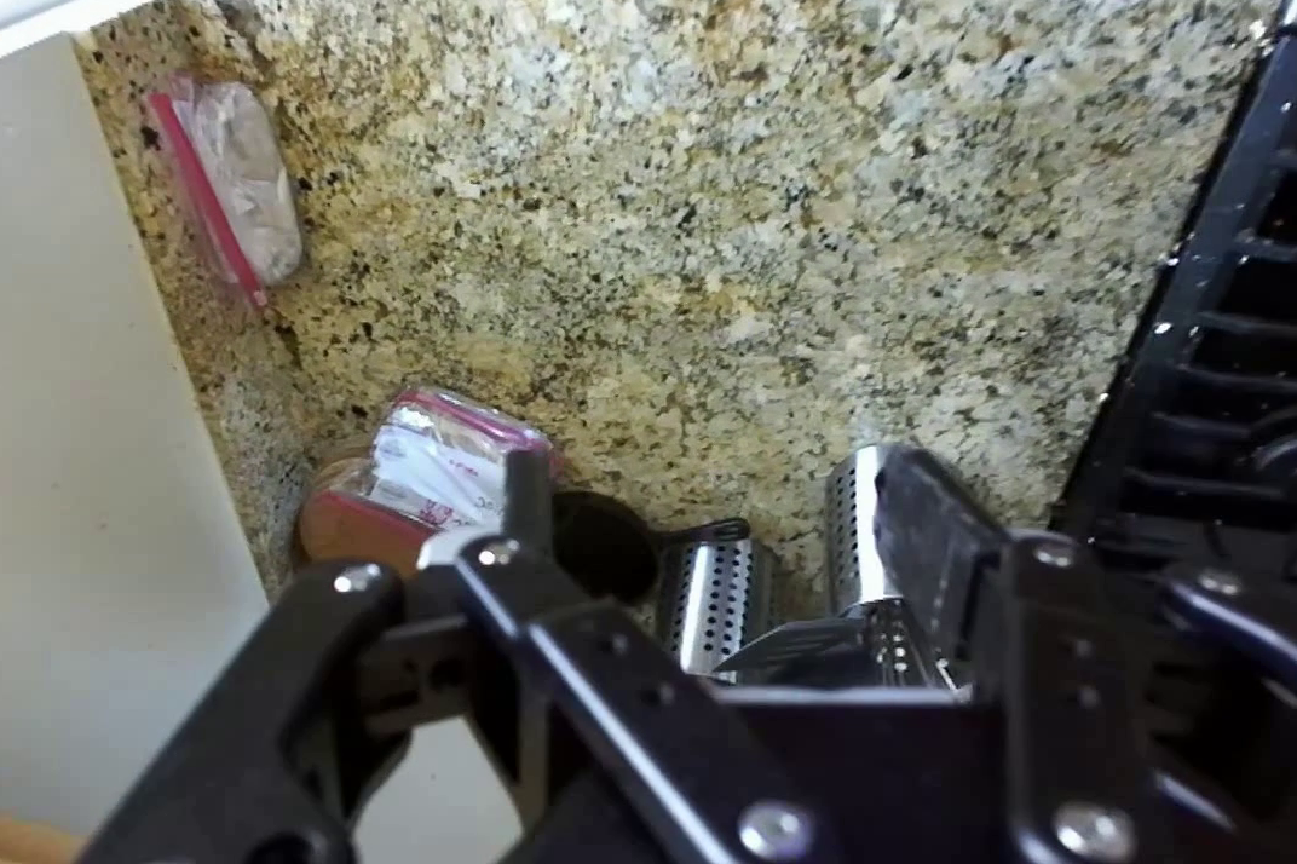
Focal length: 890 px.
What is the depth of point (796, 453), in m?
0.81
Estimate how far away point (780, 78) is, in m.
0.61
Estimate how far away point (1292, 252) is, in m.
0.58
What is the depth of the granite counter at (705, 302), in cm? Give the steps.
Real size ≈ 75.9 cm
Edge pixels: (166, 302), (1143, 302)
Apparent size = 1143 - 166 = 977 px
Distance from the camera = focal length · real size / apparent size = 890 · 75.9 / 977 = 69.1 cm
